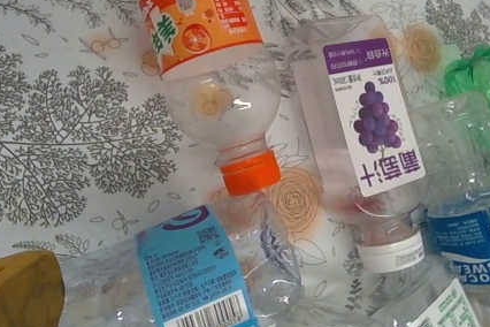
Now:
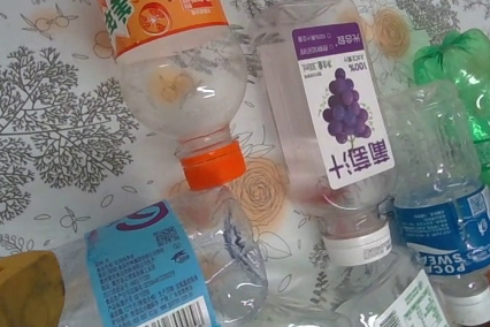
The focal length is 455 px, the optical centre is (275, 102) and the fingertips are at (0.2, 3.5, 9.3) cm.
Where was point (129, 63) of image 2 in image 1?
[173, 80]
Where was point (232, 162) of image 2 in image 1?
[268, 170]
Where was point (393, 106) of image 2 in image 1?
[424, 117]
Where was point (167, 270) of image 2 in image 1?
[209, 265]
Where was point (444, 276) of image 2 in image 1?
[479, 286]
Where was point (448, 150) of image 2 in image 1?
[479, 159]
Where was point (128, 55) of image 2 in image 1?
[172, 72]
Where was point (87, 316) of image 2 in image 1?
[139, 303]
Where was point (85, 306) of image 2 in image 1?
[137, 295]
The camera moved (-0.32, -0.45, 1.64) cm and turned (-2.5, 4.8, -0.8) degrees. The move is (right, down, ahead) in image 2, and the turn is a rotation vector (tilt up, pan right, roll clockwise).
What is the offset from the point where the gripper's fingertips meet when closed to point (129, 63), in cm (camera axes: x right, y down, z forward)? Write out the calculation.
In image 1: (173, 80)
Lens distortion: small
With the camera's turn undone = (173, 80) rotated by (2.5, -4.8, 0.8) degrees = (132, 58)
Disparity in y = 58 - 63 = -5 px, too small to triangulate
Depth by eye ≈ 20.5 cm
Right of the camera = (x - centre x) * depth / focal length = (129 - 275) * 20.5 / 455 = -6.6 cm
Down from the camera = (y - centre y) * depth / focal length = (63 - 102) * 20.5 / 455 = -1.8 cm
From the fingertips = (right, down, depth) - fingertips = (-6.6, -1.8, 20.5) - (0.2, 3.5, 9.3) = (-6.8, -5.3, 11.2) cm
Is that point where the fingertips would close? no
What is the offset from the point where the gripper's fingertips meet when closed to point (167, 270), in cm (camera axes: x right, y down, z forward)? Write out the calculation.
In image 1: (209, 265)
Lens distortion: small
With the camera's turn undone = (209, 265) rotated by (2.5, -4.8, 0.8) degrees = (169, 244)
Disparity in y = 244 - 270 = -26 px
Pixels from centre = 244 - 102 = 142 px
Depth = (focal length * move down - pixels from centre * move ahead) / disparity = (455 * (-0.45) - 142 * 1.64) / (-26) = (-204.75 - 232.88) / (-26) = -437.63 / (-26) = 16.8 cm
Right of the camera = (x - centre x) * depth / focal length = (167 - 275) * 16.8 / 455 = -4.0 cm
Down from the camera = (y - centre y) * depth / focal length = (270 - 102) * 16.8 / 455 = 6.2 cm
From the fingertips = (right, down, depth) - fingertips = (-4.0, 6.2, 16.8) - (0.2, 3.5, 9.3) = (-4.2, 2.7, 7.5) cm
Is that point where the fingertips would close? no
